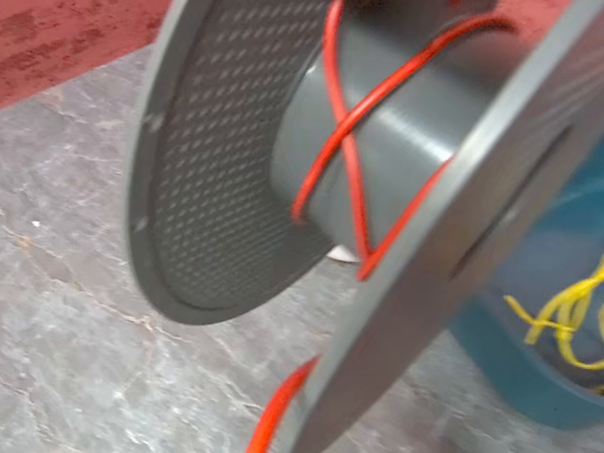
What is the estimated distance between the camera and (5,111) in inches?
17.74

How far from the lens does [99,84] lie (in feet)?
1.608

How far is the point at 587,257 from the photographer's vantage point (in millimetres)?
423

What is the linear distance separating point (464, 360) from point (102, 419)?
0.800 feet

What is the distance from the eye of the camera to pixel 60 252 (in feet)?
1.200

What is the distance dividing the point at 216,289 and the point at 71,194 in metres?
0.280

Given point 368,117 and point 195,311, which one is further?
point 195,311

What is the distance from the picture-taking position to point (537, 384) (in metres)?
0.301

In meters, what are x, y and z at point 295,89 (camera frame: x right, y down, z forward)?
(-0.003, -0.038, 0.149)

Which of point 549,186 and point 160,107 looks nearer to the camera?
point 160,107

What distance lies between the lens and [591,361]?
0.367m

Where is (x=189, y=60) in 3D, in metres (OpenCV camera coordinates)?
(-0.027, -0.037, 0.113)

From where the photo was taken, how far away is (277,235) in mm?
192

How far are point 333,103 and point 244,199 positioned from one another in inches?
1.60

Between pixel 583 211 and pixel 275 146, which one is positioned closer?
pixel 275 146

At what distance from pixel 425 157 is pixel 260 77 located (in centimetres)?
4.8

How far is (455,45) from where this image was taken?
0.146 metres
